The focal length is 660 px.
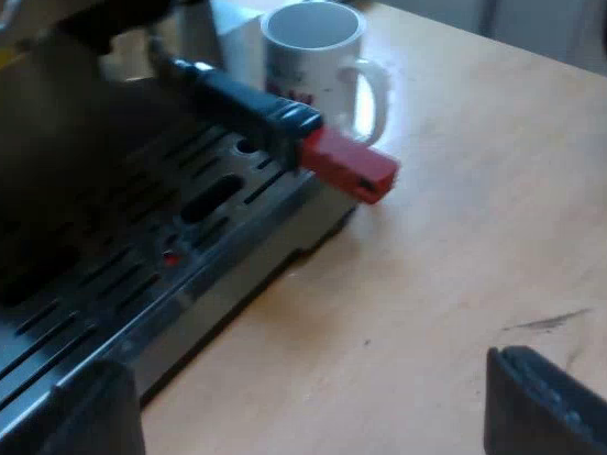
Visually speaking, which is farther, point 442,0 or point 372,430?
point 442,0

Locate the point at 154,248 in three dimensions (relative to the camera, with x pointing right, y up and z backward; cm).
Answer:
(-9.2, -1.3, -41.0)

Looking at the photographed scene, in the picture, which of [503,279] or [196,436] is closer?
[196,436]

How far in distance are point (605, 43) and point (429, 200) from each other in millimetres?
936

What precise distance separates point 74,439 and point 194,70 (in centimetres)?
29.9

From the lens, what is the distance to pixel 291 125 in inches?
12.88

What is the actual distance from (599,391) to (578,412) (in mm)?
343

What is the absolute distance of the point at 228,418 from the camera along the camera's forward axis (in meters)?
0.385

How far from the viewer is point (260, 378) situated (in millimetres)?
405

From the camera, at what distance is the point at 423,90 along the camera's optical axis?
638 mm

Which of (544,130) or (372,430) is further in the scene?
(544,130)

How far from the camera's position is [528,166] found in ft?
1.810

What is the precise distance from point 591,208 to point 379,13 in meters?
0.352

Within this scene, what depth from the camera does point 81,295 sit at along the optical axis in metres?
0.382

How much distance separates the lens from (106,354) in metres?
0.353

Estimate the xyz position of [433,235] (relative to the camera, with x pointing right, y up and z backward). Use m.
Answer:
(0.096, -0.006, -0.495)

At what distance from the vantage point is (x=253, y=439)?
1.232 feet
